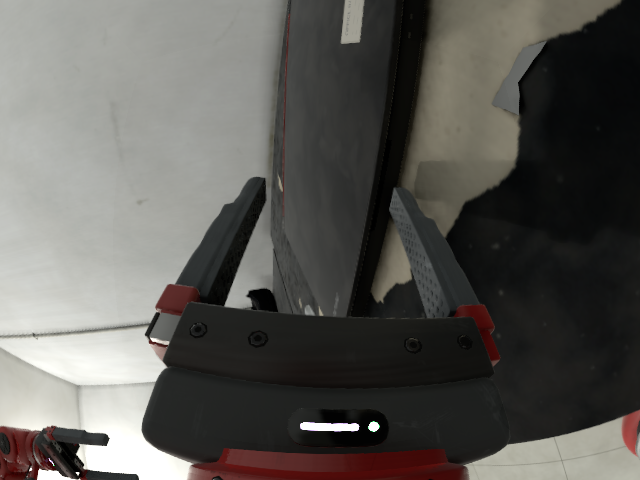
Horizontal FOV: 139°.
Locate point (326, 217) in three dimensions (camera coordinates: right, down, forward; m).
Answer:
(0.006, -0.022, 0.257)

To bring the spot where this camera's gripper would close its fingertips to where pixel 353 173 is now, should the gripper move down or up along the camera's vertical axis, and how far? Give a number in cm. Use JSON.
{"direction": "up", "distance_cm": 1.9}

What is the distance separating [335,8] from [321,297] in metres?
0.304

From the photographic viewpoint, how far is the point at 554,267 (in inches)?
3.20

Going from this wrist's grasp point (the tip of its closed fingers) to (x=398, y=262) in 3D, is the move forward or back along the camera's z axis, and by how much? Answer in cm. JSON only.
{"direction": "forward", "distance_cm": 3.4}

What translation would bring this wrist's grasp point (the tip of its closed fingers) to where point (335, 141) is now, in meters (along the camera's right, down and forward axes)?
(0.007, -0.052, 0.044)

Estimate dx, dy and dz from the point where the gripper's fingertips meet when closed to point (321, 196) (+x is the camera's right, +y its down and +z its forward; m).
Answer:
(-0.005, -0.014, 0.095)

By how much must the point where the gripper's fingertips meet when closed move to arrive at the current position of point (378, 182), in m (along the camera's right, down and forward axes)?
(0.033, -0.008, 0.004)

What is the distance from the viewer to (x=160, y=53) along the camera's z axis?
0.331m

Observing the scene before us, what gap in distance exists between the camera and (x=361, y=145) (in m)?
0.172

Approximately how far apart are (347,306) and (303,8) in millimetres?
327

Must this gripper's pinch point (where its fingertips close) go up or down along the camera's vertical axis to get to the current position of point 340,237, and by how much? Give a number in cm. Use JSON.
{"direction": "down", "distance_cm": 2.8}

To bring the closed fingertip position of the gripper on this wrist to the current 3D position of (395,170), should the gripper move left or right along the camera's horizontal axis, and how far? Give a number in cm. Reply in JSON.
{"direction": "right", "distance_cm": 4.6}

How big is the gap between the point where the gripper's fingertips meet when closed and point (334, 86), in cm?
9.9

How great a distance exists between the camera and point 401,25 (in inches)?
4.42

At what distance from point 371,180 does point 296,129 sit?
0.589ft

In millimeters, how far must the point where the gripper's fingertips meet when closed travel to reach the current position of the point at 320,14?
182

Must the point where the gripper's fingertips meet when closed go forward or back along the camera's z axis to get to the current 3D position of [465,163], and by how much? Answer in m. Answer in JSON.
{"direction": "back", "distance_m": 0.043}

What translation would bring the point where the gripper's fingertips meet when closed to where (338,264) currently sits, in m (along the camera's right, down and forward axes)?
(0.011, 0.053, 0.081)

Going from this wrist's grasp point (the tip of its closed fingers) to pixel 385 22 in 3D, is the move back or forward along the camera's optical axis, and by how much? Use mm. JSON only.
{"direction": "back", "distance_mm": 52}
